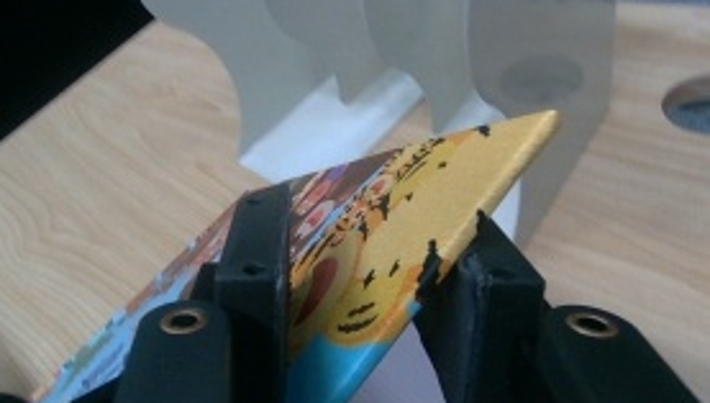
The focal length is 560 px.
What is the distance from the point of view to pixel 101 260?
373mm

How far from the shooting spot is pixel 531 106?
9.31 inches

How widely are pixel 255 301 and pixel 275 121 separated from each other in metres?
0.348

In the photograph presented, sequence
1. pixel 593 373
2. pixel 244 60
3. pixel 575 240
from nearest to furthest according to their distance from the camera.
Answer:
pixel 593 373, pixel 575 240, pixel 244 60

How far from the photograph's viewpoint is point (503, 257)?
84 millimetres

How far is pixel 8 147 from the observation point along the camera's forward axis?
0.536 metres

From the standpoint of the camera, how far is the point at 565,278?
0.266m

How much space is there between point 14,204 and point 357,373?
0.480 metres

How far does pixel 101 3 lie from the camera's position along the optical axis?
0.981 metres

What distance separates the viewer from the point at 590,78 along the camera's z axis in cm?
28.5

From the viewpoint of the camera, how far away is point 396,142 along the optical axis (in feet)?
1.193

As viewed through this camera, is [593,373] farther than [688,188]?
No

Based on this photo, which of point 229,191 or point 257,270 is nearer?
point 257,270

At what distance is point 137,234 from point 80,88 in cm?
28.3

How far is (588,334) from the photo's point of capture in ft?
0.233

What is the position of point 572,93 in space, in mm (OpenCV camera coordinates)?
(101, -50, 272)

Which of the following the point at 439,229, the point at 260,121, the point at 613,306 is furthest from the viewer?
the point at 260,121

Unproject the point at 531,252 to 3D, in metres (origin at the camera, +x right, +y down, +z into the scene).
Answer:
(0.085, 0.025, 0.279)

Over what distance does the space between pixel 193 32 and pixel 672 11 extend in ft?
0.984

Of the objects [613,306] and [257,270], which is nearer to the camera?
[257,270]

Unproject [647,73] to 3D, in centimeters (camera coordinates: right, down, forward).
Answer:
(16.7, -7.4, 33.9)

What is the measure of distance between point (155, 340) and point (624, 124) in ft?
1.015

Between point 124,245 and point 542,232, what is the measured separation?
26.9 cm
